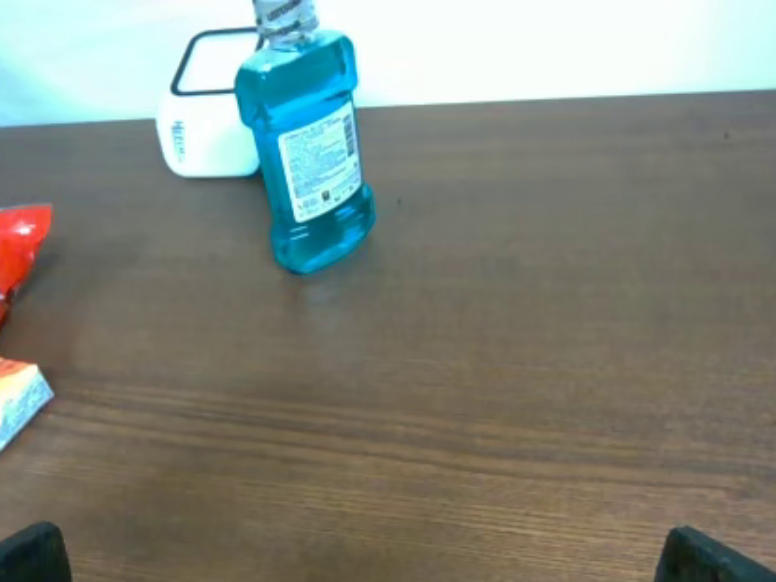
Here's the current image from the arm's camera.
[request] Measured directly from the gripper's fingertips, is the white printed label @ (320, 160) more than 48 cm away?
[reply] No
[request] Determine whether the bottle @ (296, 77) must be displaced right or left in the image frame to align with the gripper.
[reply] Right
